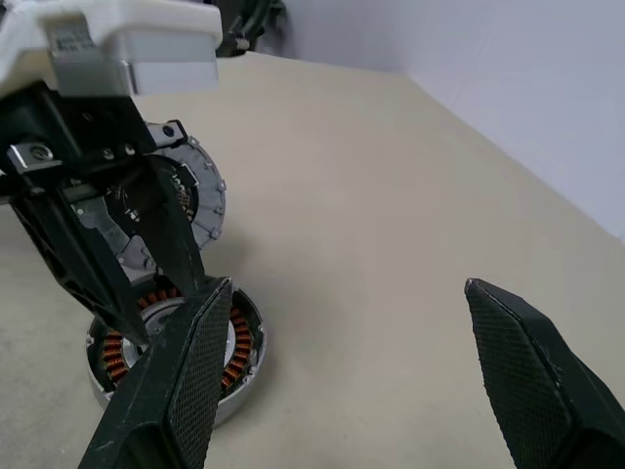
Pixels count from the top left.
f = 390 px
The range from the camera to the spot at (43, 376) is 18.8 cm.
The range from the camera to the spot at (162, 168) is 16.6 cm.
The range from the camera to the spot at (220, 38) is 12.1 cm.
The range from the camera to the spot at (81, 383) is 19.0 cm.
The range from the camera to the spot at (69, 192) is 15.1 cm.
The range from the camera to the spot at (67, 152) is 13.0 cm.
